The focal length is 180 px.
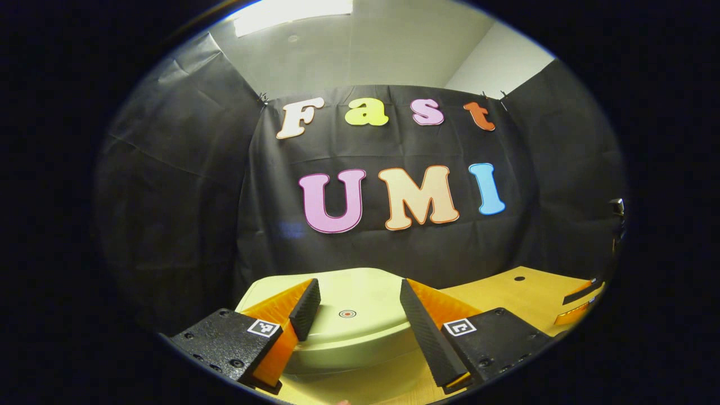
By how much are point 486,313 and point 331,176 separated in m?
0.758

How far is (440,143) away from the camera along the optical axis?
76.0cm

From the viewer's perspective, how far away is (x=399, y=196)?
2.380 ft

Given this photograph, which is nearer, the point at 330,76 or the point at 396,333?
the point at 396,333

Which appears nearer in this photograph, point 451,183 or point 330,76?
point 451,183

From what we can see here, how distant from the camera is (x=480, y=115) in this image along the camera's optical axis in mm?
760

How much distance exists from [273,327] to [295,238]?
0.733 metres

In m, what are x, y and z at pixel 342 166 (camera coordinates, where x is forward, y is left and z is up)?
(0.766, 0.073, 0.193)

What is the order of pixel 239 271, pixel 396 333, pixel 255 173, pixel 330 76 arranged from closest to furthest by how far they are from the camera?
1. pixel 396 333
2. pixel 239 271
3. pixel 255 173
4. pixel 330 76

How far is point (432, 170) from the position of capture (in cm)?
73.4

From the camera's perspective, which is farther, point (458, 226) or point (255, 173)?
point (255, 173)

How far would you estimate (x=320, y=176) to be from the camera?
76.8 centimetres

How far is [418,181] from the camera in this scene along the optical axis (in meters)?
0.731

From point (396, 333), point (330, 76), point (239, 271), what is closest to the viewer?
point (396, 333)

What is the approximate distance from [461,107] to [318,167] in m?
0.934

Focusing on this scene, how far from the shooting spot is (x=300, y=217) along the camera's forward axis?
2.487 feet

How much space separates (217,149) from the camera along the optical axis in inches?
22.21

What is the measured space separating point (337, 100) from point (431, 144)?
591 mm

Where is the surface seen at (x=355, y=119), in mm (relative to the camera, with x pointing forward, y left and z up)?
(812, 18, 493)

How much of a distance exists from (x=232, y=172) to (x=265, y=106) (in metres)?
0.590

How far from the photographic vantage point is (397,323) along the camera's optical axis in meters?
0.106

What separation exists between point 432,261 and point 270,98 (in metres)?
1.487

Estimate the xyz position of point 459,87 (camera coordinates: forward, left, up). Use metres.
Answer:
(1.285, -1.081, 1.441)
